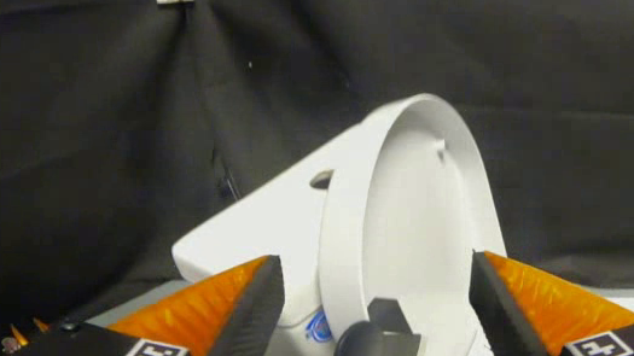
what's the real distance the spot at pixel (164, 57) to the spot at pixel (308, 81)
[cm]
roughly 44.2 cm
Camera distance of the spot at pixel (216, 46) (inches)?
roughly 42.0 in
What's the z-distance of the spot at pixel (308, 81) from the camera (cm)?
roughly 98.0 cm
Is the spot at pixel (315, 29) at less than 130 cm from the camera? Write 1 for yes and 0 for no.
1
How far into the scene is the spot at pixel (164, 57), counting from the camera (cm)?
roughly 103.9 cm
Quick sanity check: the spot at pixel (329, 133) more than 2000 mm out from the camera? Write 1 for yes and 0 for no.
0
